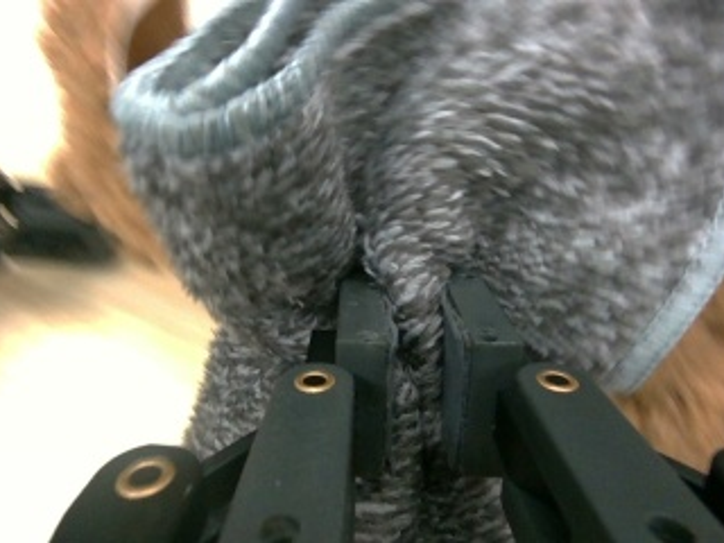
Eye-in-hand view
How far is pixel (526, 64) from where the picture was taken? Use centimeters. ~9 cm
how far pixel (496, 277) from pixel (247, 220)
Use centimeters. ~6 cm
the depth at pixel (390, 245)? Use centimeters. ~10 cm
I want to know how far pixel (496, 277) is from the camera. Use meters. ~0.11 m
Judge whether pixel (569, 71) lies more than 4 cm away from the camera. yes
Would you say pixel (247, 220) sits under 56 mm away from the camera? no
